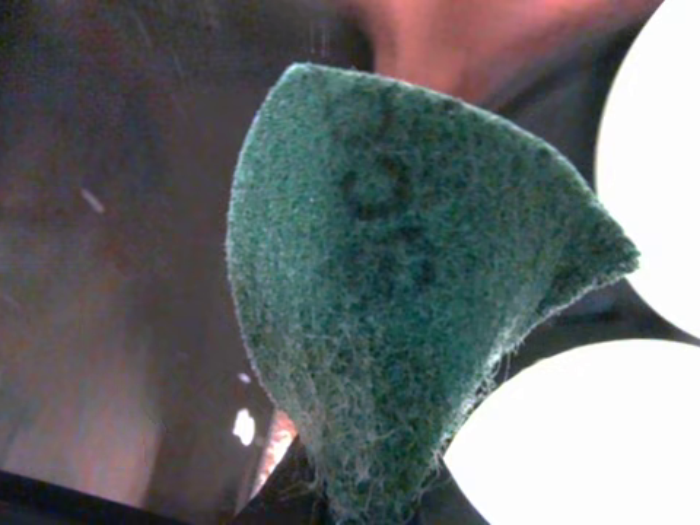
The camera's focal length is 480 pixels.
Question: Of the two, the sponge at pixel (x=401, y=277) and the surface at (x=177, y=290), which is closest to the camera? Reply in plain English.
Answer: Measured from the camera, the closer of the sponge at pixel (x=401, y=277) and the surface at (x=177, y=290) is the sponge at pixel (x=401, y=277).

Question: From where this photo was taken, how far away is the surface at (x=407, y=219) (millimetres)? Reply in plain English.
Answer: The z-distance from the camera to the surface at (x=407, y=219) is 71 mm.

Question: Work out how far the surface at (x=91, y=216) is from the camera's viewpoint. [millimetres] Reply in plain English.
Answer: In this image, the depth of the surface at (x=91, y=216) is roughly 212 mm.

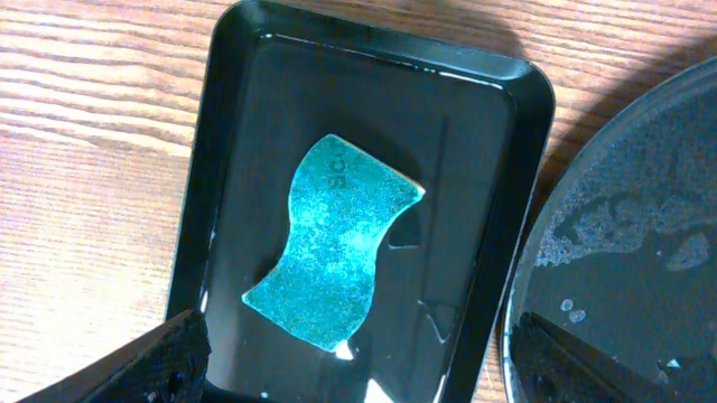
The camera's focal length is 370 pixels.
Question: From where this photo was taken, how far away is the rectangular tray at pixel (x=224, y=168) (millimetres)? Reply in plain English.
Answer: The z-distance from the camera to the rectangular tray at pixel (x=224, y=168) is 233 mm.

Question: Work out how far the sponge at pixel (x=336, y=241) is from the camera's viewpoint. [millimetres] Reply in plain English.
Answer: In this image, the depth of the sponge at pixel (x=336, y=241) is roughly 212 mm.

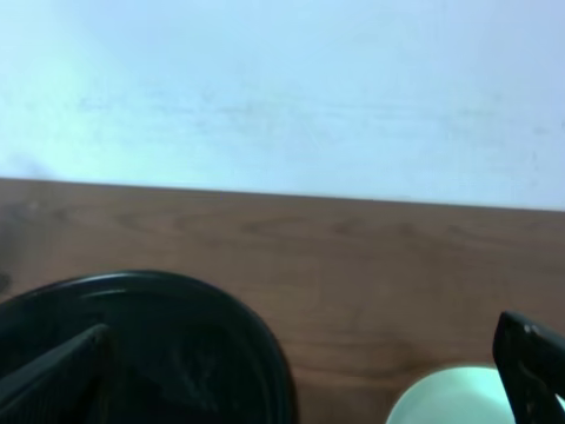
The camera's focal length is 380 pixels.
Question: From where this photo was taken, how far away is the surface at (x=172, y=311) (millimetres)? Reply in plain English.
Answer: The z-distance from the camera to the surface at (x=172, y=311) is 421 mm.

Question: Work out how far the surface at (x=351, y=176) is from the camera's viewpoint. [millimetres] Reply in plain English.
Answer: In this image, the depth of the surface at (x=351, y=176) is roughly 619 mm.

